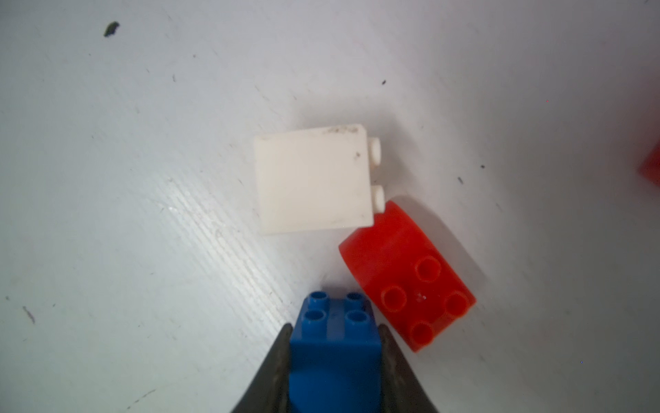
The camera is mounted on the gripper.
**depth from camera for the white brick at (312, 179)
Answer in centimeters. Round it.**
8 centimeters.

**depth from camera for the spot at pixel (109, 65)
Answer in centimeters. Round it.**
11 centimeters.

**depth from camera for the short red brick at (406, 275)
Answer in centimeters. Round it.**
9 centimeters.

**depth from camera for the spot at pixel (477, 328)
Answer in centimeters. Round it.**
11 centimeters.

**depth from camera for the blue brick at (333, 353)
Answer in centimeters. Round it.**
7 centimeters.

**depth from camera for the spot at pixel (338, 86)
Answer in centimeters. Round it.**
10 centimeters.

